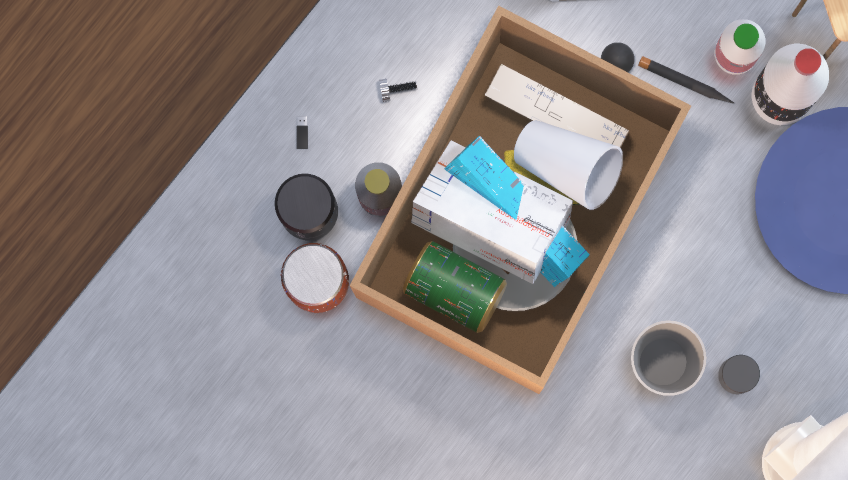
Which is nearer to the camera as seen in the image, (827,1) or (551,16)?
(827,1)

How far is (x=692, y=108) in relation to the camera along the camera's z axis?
381.9cm

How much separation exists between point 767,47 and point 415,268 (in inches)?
21.47

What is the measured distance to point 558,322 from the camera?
12.449 feet

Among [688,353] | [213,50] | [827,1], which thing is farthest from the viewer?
[213,50]

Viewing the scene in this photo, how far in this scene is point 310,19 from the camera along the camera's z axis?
383.5 centimetres

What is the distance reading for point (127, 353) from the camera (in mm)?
3802

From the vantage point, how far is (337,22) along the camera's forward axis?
12.580ft

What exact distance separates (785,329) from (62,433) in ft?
3.013

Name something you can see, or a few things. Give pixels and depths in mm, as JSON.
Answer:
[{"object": "bottle", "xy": [790, 84], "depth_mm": 3593}, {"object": "cup", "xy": [668, 358], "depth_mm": 3788}]

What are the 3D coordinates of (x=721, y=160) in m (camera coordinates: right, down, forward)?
(0.376, -0.100, 3.812)

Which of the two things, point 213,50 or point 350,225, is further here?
point 213,50

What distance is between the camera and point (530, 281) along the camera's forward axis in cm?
365.5

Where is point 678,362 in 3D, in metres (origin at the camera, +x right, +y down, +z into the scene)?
(0.319, 0.154, 3.787)

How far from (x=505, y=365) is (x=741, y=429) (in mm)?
377

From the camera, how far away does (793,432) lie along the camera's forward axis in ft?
12.022

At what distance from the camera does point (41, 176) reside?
446.7cm

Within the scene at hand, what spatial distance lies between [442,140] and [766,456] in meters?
0.554
